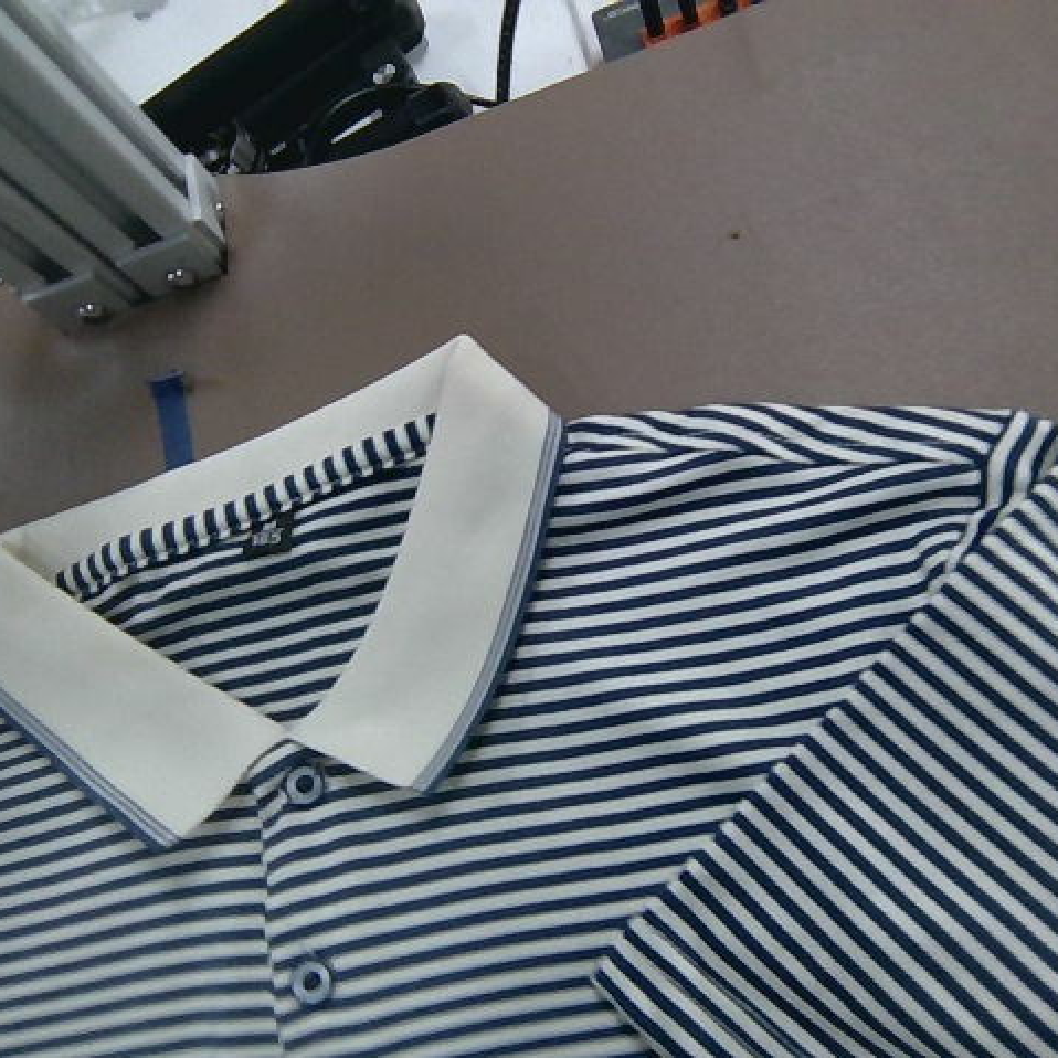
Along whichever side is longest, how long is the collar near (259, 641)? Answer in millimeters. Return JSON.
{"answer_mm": 158}
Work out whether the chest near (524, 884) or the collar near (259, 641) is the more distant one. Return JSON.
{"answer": "collar"}
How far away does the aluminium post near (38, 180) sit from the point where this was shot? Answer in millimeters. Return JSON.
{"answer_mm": 286}
